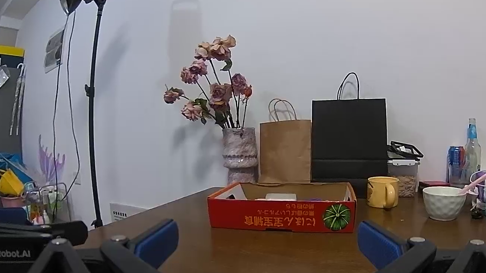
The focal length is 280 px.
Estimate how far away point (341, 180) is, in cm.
89.4
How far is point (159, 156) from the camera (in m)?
1.286
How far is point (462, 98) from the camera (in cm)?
82.7
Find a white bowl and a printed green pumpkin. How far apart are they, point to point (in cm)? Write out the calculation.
White bowl: at (444, 203), depth: about 54.6 cm
Printed green pumpkin: at (337, 216), depth: about 55.7 cm
Difference in the image plane: about 26.7 cm
Depth difference = 55.7 - 54.6 = 1.1 cm
Distance = sqrt(difference in the image plane^2 + depth difference^2) = sqrt(26.7^2 + 1.1^2) = 26.7 cm
